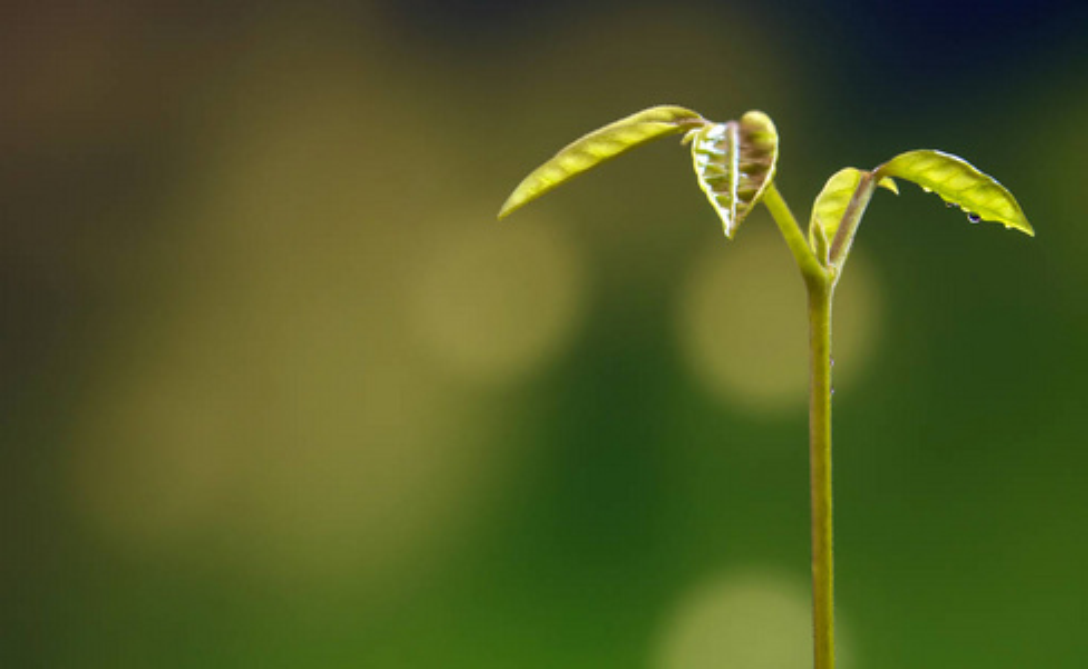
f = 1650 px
Q1. Actual length of the leaf at (600,150), please.
A1. 2.6 cm

